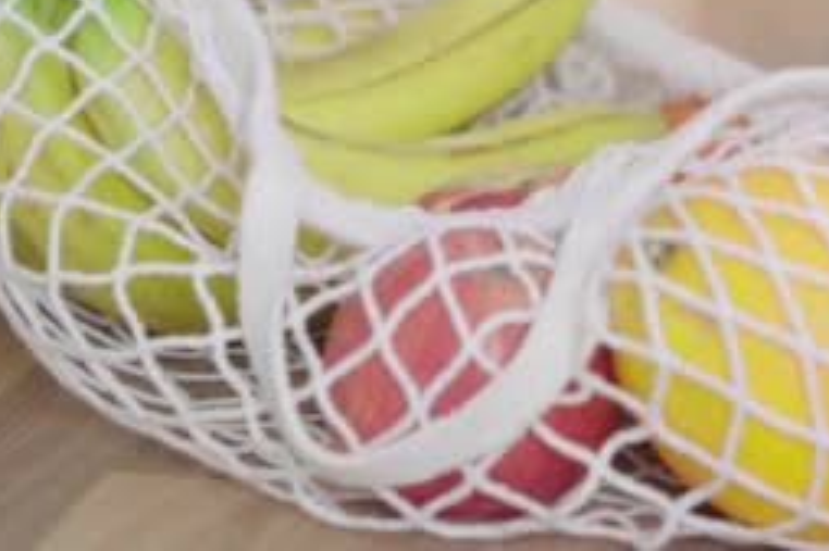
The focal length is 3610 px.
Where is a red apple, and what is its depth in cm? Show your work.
Pixel: (455, 363)
Edges: (386, 265), (559, 497)
Span in the image = sqrt((559 - 386)^2 + (497 - 265)^2) = 289 px
True span ≈ 6.4 cm
Depth = focal length * true span / span in the image = 3610 * 6.4 / 289 = 79.9 cm
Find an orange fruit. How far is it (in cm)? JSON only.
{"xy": [811, 347], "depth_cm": 77.4}
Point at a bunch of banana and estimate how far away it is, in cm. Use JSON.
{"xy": [141, 99], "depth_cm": 86.1}
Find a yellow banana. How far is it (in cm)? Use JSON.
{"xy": [47, 122], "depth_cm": 85.2}
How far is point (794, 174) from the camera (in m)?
0.807
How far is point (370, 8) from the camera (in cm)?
99.7
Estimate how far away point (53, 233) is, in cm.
84.0
